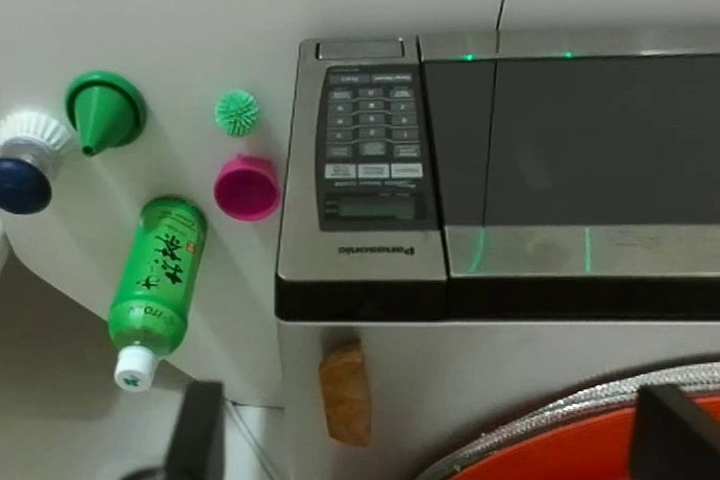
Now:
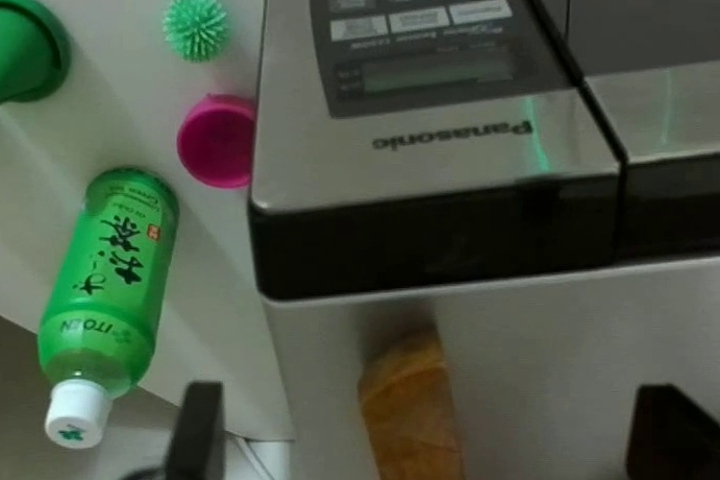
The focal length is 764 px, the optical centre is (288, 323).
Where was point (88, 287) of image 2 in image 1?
[147, 284]
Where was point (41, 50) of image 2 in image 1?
[128, 117]
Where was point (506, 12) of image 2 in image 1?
[420, 173]
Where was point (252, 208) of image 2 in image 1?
[277, 276]
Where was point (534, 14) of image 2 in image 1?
[433, 177]
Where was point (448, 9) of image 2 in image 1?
[390, 166]
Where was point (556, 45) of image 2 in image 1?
[438, 201]
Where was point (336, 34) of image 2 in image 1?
[327, 174]
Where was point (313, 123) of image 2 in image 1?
[310, 232]
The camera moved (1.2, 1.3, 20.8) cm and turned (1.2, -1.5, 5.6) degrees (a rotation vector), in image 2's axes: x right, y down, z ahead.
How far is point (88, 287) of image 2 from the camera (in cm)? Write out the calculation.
Match in image 1: (147, 284)
Lens distortion: small
With the camera's turn undone = (147, 284) rotated by (-1.2, 1.5, -5.6) degrees = (165, 313)
Parallax in x = 165 - 88 = 77 px
Pixels from centre = 165 - 288 = -123 px
Depth = (focal length * move right - pixels from centre * move ahead) / parallax = (764 * 1.2 - (-123) * 20.8) / 77 = (916.8 - (-2558.4)) / 77 = 3475.2 / 77 = 45.1 cm
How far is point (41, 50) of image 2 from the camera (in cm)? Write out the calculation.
Match in image 1: (128, 117)
Lens distortion: small
With the camera's turn undone = (128, 117) rotated by (-1.2, 1.5, -5.6) degrees = (131, 151)
Parallax in y = 151 - 50 = 101 px
Pixels from centre = 151 - 323 = -172 px
Depth = (focal length * move down - pixels from centre * move ahead) / parallax = (764 * 1.3 - (-172) * 20.8) / 101 = (993.2 - (-3577.6)) / 101 = 4570.8 / 101 = 45.3 cm
